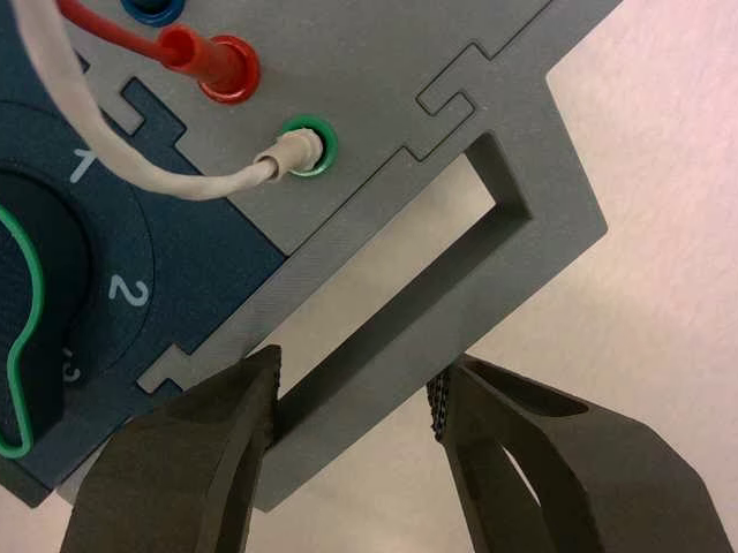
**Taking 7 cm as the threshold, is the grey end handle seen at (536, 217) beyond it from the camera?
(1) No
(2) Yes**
2

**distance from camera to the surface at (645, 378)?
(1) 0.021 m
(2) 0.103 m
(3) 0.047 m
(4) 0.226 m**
4

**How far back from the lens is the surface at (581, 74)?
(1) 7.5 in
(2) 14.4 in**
1

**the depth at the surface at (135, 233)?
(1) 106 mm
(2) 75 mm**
1

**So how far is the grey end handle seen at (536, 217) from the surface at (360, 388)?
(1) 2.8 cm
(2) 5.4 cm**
2

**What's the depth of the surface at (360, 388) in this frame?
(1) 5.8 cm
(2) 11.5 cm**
2

